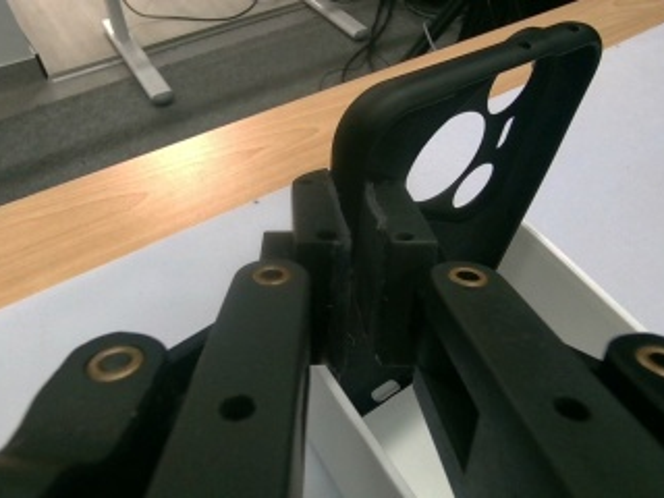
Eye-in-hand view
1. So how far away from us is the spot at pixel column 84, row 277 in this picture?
The z-distance from the camera to the spot at pixel column 84, row 277 is 247 millimetres.
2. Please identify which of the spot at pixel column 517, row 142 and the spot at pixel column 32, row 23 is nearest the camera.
Depth-wise, of the spot at pixel column 517, row 142 and the spot at pixel column 32, row 23, the nearer is the spot at pixel column 517, row 142.
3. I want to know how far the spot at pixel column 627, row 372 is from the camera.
The depth at the spot at pixel column 627, row 372 is 62 millimetres.
